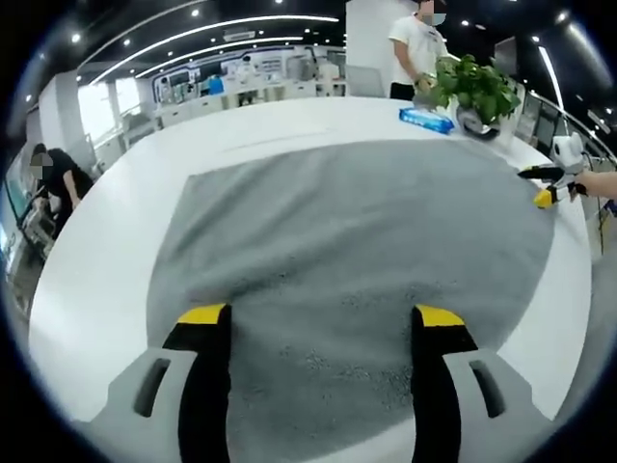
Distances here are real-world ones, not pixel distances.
For the log: distance between point (212, 83) and point (363, 176)? Tell me briefly. Answer: Looks like 306.6 centimeters.
Estimate the camera's range to point (363, 176). Tell me briefly. Answer: About 25.6 centimeters from the camera.
I'd like the distance from the camera to point (379, 94). Answer in a sentence. Answer: It's roughly 192.4 centimeters from the lens.
Tell me the distance from the camera to point (212, 83). Tell me briefly. Answer: Around 208.8 centimeters.
Is it point (345, 394) or point (356, 103) that's closer to the camera? Answer in a sentence. Answer: Pretty sure it's point (345, 394).
What's the camera's distance to point (305, 107)? Tell me briefly. Answer: 64.9 centimeters.
